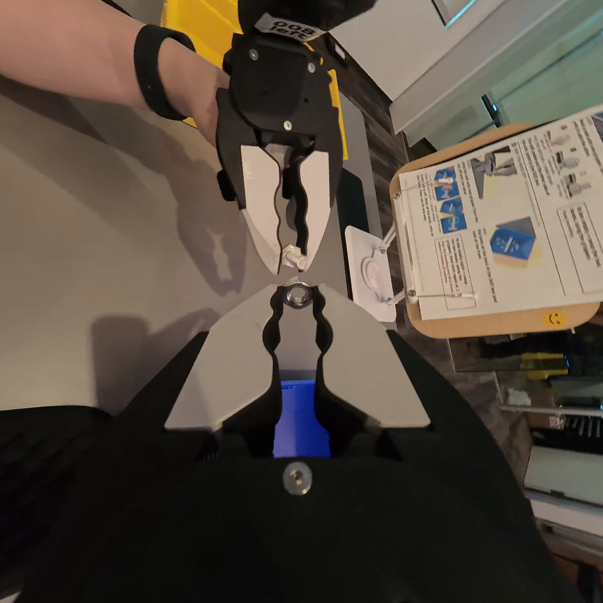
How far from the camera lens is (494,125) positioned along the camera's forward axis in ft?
11.15

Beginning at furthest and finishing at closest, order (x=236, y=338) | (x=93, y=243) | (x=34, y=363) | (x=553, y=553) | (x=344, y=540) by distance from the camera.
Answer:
(x=553, y=553) > (x=93, y=243) > (x=34, y=363) > (x=236, y=338) > (x=344, y=540)

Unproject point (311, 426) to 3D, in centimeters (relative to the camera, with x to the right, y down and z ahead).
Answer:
(1.6, 19.9, 40.3)

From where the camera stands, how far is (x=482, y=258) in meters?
0.40

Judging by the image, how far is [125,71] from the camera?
0.21 metres

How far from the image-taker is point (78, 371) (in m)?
0.24

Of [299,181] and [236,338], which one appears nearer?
[236,338]

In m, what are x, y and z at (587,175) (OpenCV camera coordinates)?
(0.400, -0.176, 0.354)

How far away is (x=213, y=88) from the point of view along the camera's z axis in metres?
0.20

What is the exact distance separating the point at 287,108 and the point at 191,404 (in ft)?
0.63

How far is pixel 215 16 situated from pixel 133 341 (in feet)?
1.70

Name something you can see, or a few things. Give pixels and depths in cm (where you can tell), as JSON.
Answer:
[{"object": "silver hex nut", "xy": [297, 297]}, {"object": "bolt", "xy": [296, 258], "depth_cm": 19.9}, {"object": "yellow bin", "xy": [203, 30], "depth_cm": 42.0}, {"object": "wooden board", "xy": [502, 322], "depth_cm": 37.5}]

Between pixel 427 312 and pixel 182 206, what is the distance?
40.9 centimetres

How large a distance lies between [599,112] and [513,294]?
0.940ft

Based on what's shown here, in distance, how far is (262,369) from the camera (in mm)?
79

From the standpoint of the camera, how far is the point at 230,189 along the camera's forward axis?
198mm

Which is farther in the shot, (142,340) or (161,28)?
(142,340)

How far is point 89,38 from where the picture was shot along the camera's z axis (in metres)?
0.20
